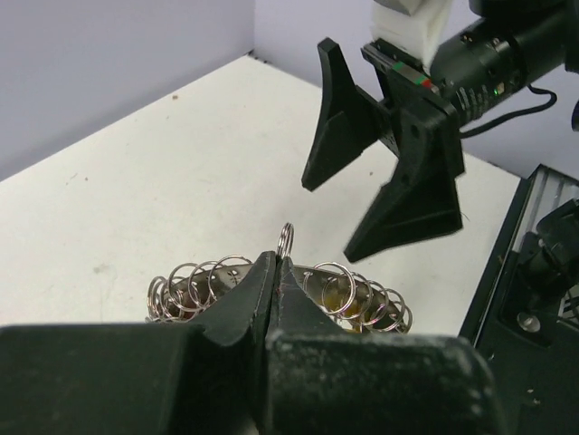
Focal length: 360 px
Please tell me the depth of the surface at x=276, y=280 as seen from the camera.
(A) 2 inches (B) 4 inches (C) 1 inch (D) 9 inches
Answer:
B
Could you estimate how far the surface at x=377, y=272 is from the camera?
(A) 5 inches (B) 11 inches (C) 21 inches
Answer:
C
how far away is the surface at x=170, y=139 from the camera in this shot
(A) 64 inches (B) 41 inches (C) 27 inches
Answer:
C
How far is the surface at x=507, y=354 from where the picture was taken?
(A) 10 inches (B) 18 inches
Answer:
B
